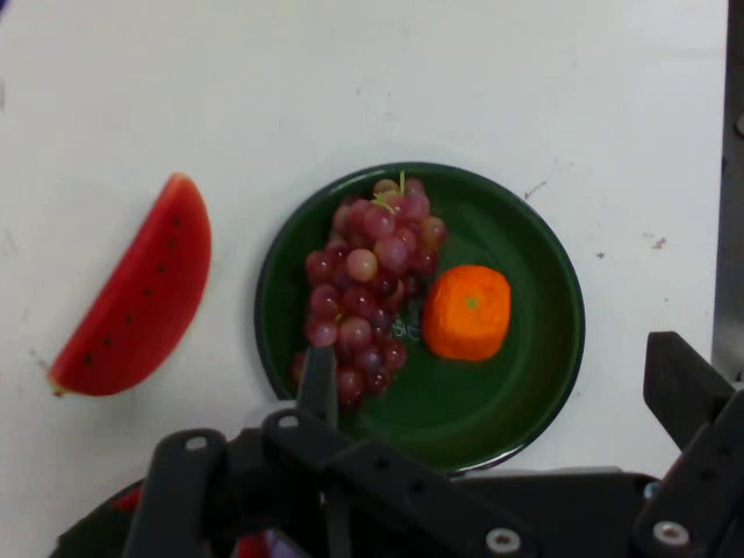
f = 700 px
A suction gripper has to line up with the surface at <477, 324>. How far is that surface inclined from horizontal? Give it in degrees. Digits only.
15
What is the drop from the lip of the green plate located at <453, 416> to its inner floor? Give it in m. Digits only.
0.033
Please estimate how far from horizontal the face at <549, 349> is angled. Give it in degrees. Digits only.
51
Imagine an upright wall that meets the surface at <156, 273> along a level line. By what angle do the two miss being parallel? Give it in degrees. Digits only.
30
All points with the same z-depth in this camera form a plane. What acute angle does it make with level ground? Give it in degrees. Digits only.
20
